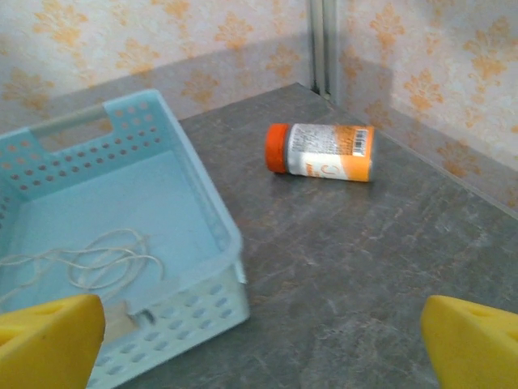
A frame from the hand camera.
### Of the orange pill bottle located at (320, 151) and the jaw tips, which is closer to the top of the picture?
the orange pill bottle located at (320, 151)

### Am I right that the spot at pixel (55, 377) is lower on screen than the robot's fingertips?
yes

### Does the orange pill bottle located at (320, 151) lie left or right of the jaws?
right

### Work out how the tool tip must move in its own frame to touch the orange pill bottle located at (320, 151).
right by 0.055 metres, then down by 0.025 metres, then forward by 0.220 metres

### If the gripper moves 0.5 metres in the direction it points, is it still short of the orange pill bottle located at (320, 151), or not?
no

